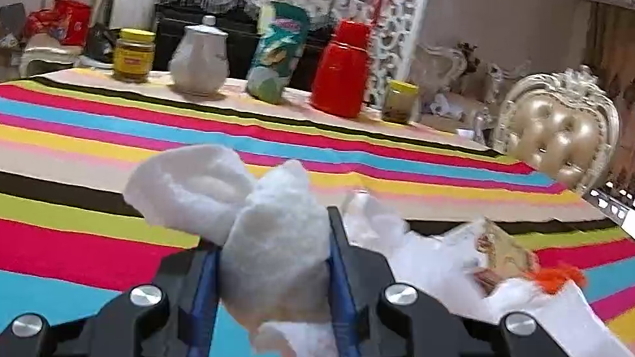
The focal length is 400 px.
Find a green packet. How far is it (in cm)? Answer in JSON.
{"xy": [279, 58], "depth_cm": 92.9}
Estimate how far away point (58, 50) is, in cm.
240.5
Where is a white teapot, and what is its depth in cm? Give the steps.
Position in the image: (200, 58)
Opposite edges: (177, 46), (228, 69)
Size in pixels = √((228 - 177)² + (69 - 46)²) = 56 px
Actual size ≈ 12.2 cm
Depth = focal length × actual size / size in pixels = 400 × 12.2 / 56 = 87.1 cm
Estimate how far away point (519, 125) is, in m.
1.351
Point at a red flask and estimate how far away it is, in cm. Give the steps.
Position in the image: (344, 68)
Opposite edges: (320, 62), (368, 73)
Size in pixels = √((368 - 320)² + (73 - 62)²) = 49 px
Actual size ≈ 12.4 cm
Depth = focal length × actual size / size in pixels = 400 × 12.4 / 49 = 101.2 cm
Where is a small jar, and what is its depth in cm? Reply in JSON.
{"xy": [401, 100], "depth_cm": 103.5}
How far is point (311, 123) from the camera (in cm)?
85.0
